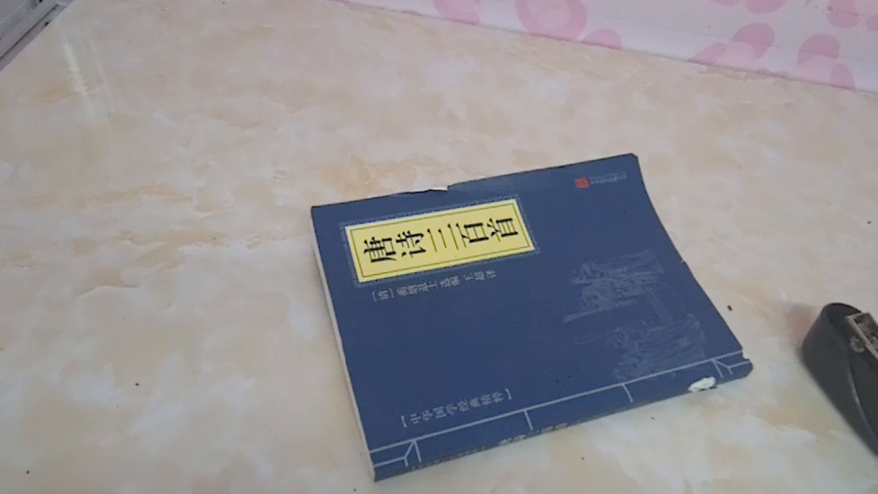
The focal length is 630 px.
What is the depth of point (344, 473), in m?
0.250
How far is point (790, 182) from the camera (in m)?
0.402
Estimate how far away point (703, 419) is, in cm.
28.5
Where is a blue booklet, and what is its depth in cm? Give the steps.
Location: (522, 310)
Edges: (495, 177), (564, 425)
Apparent size = √((564 − 495)² + (425 − 177)²) = 257 px
True size ≈ 12.8 cm
Depth = focal length × true size / apparent size = 630 × 12.8 / 257 = 31.4 cm
